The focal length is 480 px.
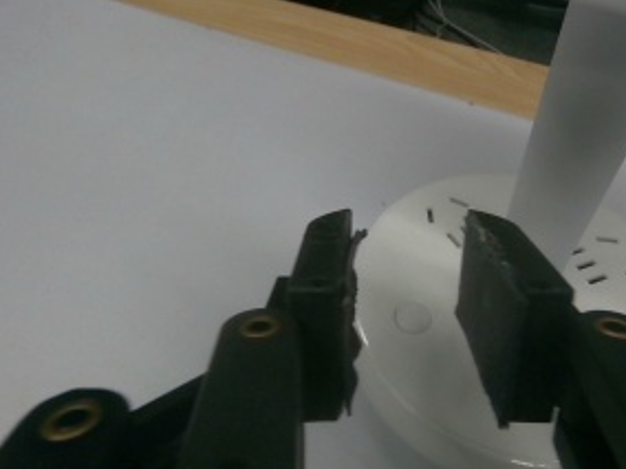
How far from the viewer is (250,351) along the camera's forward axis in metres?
0.068

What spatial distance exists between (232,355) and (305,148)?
0.201 m

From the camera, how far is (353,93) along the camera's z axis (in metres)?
0.289

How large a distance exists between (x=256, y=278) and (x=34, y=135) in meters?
0.170

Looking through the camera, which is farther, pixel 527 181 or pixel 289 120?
pixel 289 120

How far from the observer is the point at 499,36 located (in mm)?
1443

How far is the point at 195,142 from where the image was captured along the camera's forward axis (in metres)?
0.269

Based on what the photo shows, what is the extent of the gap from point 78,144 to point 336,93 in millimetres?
148

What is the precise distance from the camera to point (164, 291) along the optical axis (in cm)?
20.6

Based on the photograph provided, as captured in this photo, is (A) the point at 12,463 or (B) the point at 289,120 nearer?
(A) the point at 12,463

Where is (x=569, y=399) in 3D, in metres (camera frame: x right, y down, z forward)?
(0.039, 0.025, 0.069)

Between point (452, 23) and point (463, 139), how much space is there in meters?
1.456

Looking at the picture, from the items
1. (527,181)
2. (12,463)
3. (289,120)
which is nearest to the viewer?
(12,463)

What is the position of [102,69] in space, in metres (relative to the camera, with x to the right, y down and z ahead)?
(-0.137, -0.108, 0.325)

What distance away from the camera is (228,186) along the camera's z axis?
9.63 inches

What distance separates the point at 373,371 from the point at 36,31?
362mm

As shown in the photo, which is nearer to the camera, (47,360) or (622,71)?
(622,71)

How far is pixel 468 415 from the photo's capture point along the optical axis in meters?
0.134

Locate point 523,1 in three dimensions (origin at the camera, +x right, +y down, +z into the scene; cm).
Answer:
(72.5, -80.6, 156.8)

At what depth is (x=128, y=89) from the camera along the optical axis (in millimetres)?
308

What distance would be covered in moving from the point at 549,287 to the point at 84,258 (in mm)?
203

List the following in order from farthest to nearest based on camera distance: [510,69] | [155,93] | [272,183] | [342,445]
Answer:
[510,69] > [155,93] > [272,183] > [342,445]

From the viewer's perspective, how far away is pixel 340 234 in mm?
95
